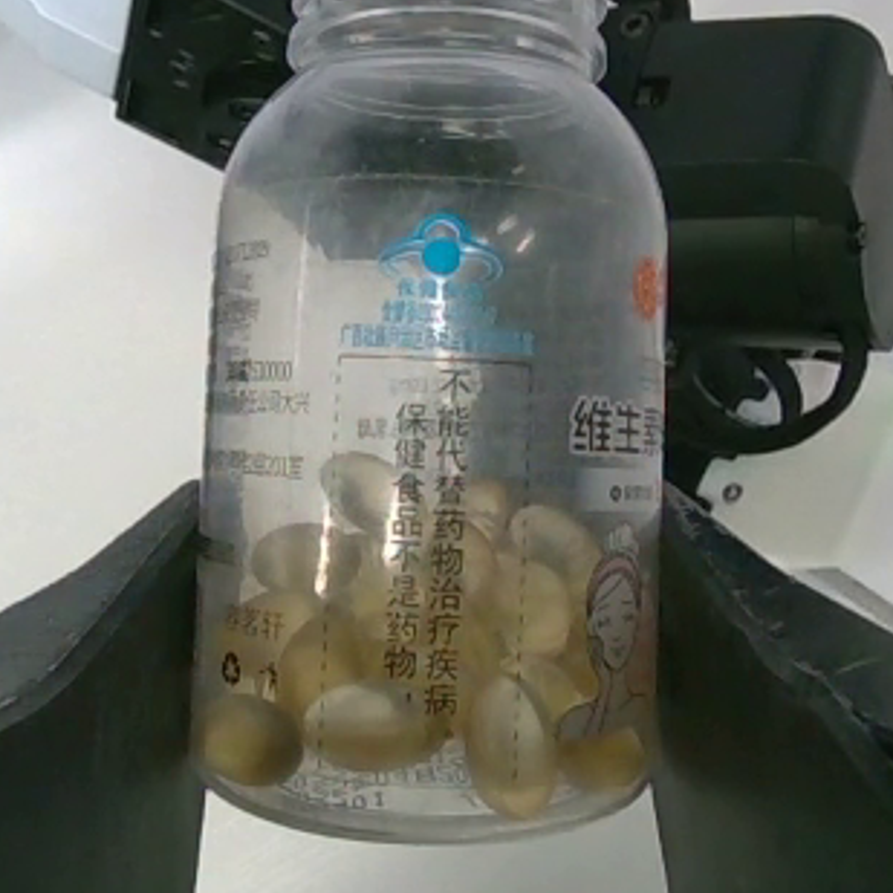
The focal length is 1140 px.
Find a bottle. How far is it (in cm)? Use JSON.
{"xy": [434, 478], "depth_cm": 10.5}
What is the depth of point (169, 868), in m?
0.11
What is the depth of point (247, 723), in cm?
10.5
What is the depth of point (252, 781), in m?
0.10
